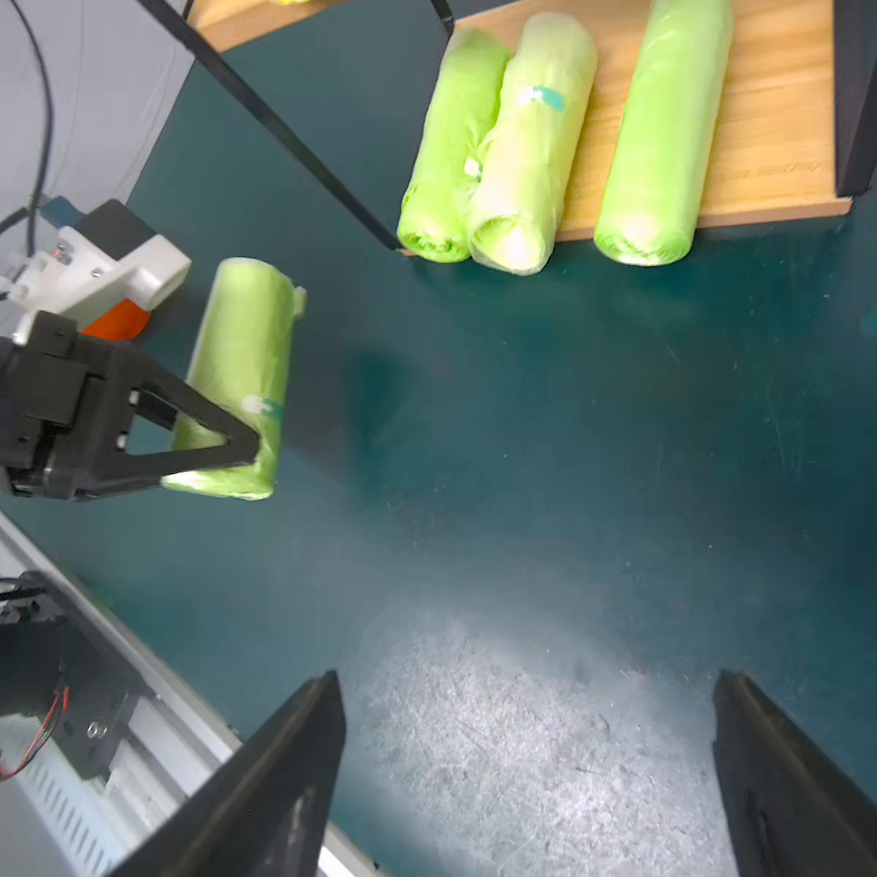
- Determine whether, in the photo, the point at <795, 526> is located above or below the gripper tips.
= above
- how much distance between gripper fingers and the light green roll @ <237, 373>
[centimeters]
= 28.1
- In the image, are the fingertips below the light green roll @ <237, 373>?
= yes
